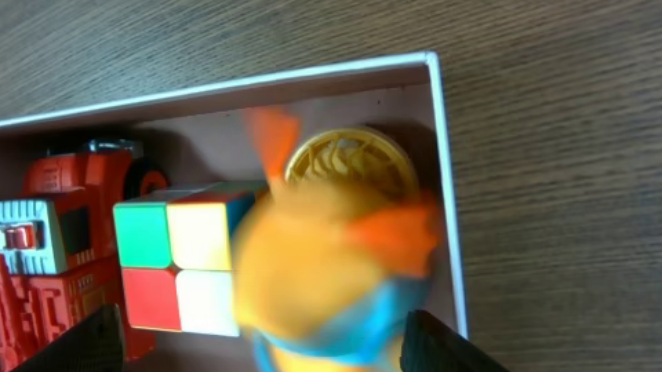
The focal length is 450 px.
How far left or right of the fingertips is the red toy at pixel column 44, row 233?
Left: 0.082m
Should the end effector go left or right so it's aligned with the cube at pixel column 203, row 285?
Left
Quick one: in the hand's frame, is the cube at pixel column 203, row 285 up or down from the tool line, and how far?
Down: 0.035m
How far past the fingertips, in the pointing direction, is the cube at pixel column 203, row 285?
0.054m
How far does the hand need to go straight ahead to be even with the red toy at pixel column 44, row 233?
0.063m
